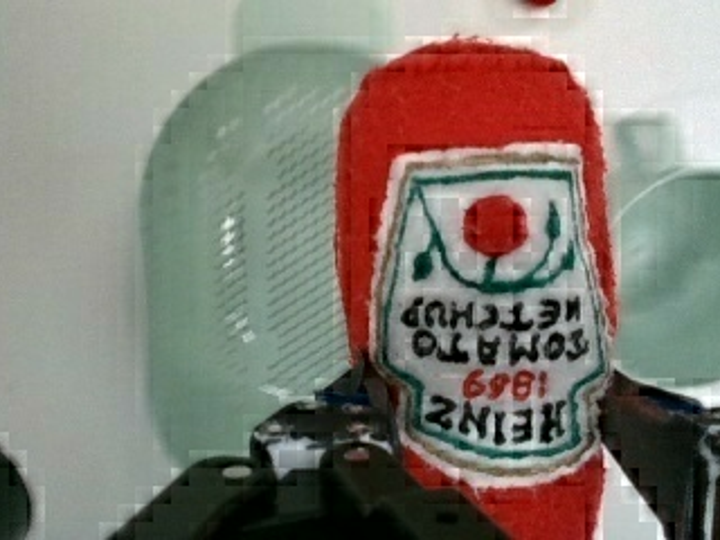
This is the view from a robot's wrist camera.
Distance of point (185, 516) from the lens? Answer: 9.3 cm.
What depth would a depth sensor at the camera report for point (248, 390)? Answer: 40.1 cm.
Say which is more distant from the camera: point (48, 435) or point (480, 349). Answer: Point (48, 435).
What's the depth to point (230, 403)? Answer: 40.2 cm.
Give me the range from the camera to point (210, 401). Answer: 40.1 cm.
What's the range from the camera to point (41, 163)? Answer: 39.3 cm.
